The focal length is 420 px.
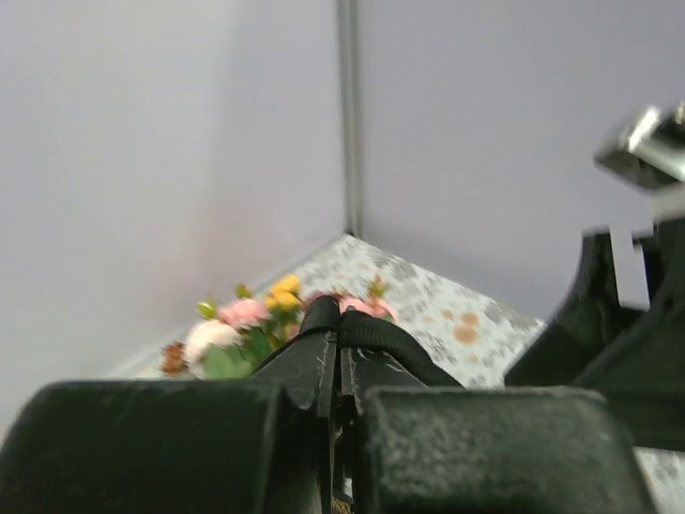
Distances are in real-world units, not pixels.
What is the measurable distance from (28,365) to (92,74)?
39.1 cm

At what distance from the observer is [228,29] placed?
0.597 m

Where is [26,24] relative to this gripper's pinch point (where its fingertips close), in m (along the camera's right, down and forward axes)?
(-0.330, -0.267, 0.283)

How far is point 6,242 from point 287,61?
48.1 cm

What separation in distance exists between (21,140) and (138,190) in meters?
0.144

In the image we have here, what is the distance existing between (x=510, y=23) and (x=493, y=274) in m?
0.421

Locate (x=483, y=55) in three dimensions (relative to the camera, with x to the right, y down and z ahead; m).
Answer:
(0.210, -0.310, 0.624)

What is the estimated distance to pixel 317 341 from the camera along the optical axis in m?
0.110

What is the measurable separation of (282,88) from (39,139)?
1.209 feet

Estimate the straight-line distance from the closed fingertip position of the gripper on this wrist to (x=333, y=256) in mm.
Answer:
750

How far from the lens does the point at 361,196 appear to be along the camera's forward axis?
94.1 cm

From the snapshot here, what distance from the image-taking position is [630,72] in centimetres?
51.5

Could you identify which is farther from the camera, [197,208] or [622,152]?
[197,208]

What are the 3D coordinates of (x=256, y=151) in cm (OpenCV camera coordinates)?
(-15.0, -18.7, 71.2)

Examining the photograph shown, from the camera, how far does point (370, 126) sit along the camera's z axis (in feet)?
2.722

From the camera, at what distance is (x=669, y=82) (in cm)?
49.5

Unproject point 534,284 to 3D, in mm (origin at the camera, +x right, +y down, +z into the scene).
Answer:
(340, 42, 741)

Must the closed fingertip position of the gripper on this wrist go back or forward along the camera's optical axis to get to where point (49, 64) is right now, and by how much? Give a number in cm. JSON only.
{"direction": "forward", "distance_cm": 31.0}

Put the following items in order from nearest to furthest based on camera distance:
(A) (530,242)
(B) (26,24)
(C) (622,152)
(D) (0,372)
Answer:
1. (C) (622,152)
2. (B) (26,24)
3. (D) (0,372)
4. (A) (530,242)

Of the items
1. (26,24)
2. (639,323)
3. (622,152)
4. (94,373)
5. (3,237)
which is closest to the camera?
(639,323)

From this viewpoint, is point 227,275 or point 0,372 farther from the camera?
point 227,275

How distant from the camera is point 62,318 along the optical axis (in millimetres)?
568

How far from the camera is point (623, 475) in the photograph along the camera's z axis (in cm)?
3.0

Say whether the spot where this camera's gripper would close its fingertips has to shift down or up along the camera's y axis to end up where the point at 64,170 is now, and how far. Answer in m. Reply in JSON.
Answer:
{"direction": "up", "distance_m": 0.130}

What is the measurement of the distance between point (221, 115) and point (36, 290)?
0.351 m

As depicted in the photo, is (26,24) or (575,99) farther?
(575,99)

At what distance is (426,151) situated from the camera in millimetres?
770
